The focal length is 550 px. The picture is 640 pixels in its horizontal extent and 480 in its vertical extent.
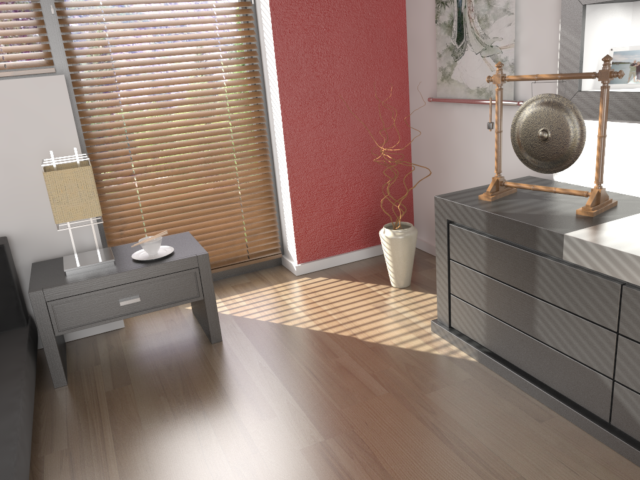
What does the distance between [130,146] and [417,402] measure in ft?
6.15

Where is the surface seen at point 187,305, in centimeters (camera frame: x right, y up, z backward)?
(-70, -34, -292)

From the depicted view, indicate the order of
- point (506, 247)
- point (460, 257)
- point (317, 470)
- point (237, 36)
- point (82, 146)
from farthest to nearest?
1. point (237, 36)
2. point (82, 146)
3. point (460, 257)
4. point (506, 247)
5. point (317, 470)

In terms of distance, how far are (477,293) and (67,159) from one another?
172cm

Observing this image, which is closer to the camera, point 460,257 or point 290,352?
point 460,257

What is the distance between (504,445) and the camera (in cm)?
169

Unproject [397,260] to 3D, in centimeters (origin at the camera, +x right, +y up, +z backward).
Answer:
(39, -10, -281)

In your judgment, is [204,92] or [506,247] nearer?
[506,247]

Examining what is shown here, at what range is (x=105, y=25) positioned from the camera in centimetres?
269

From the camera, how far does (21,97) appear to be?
2323mm

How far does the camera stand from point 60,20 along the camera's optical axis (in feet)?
8.39

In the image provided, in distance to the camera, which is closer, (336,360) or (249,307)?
(336,360)

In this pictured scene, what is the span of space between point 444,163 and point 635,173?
1145mm

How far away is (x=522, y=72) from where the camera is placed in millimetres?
2403

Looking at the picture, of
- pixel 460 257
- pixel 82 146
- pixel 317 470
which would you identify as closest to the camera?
pixel 317 470

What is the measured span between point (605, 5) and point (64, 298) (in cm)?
236

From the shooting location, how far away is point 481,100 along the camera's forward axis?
263 cm

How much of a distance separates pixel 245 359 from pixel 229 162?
3.91 ft

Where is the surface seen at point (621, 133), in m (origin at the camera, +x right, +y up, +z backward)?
(1.11, 0.39, -2.04)

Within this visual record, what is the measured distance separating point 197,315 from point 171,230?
1.87 feet

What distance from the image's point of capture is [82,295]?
2.19 metres

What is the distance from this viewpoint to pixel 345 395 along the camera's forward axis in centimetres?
201

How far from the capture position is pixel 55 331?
7.17ft
